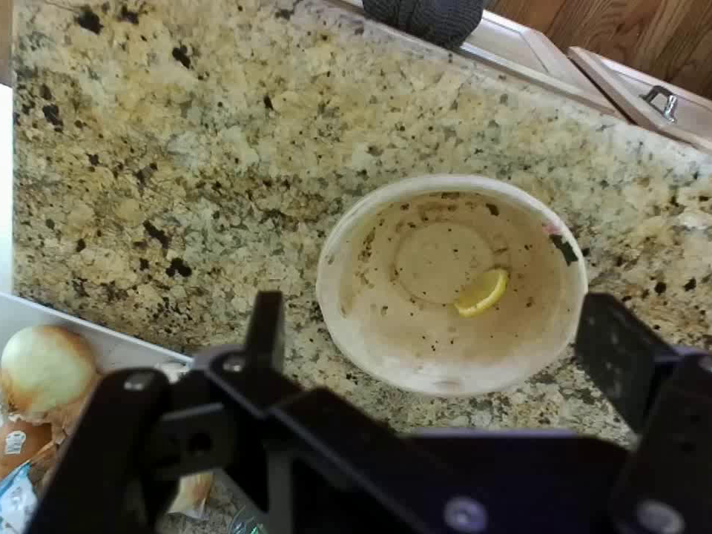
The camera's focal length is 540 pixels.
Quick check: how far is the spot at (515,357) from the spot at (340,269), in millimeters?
About 169 mm
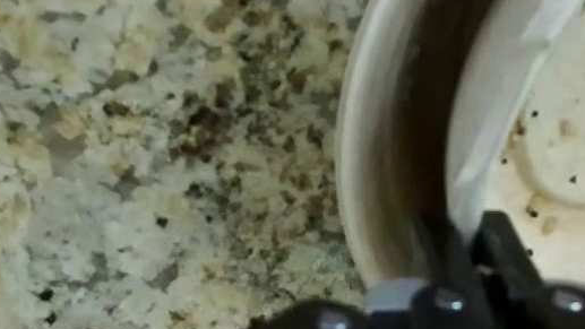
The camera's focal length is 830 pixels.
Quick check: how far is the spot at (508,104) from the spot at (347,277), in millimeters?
About 160 mm
